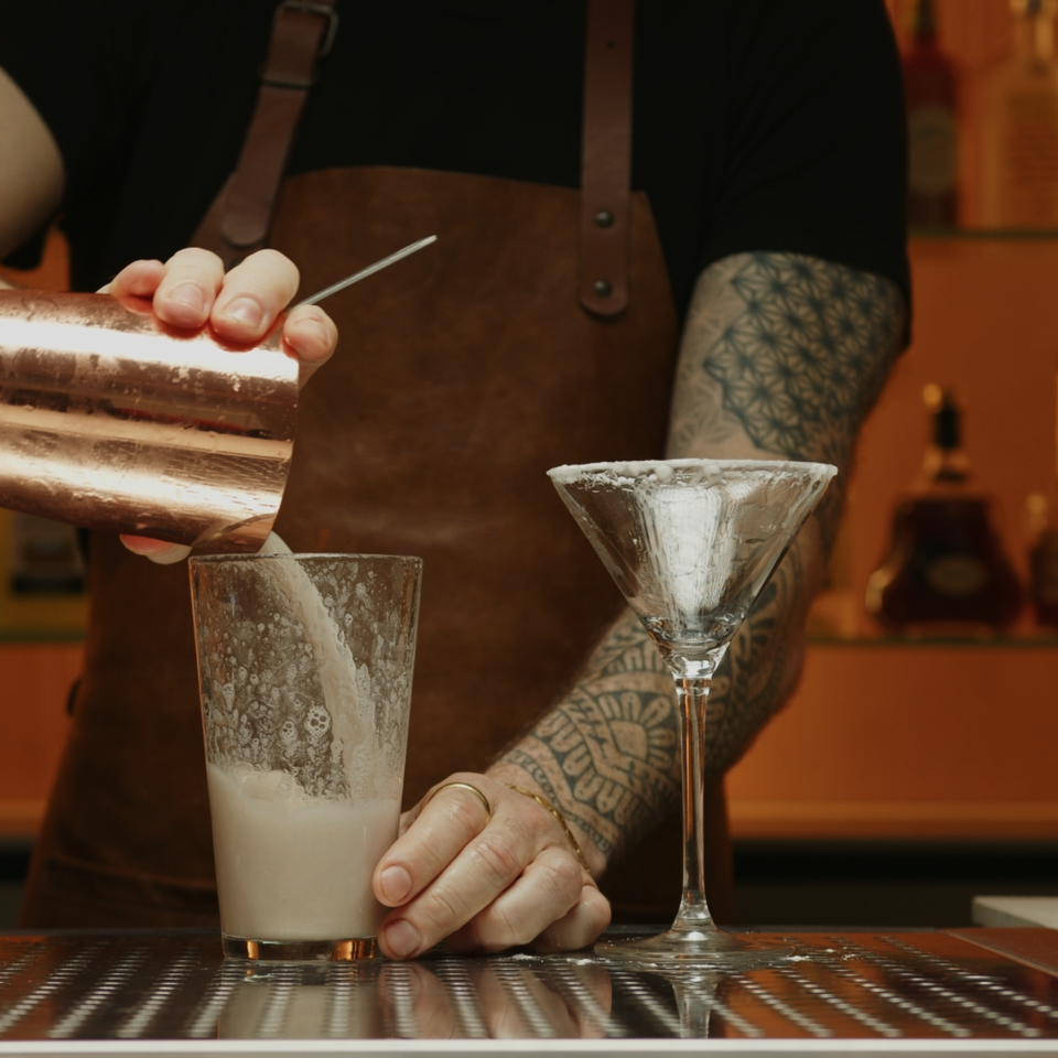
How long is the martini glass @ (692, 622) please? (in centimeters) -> 17.4 cm or so.
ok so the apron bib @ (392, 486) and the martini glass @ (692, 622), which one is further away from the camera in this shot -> The apron bib is the more distant one.
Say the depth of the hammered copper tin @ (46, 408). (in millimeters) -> The hammered copper tin @ (46, 408) sits about 862 mm away.
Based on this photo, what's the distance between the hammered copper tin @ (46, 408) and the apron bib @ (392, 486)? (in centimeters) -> Looks like 35.9 cm.
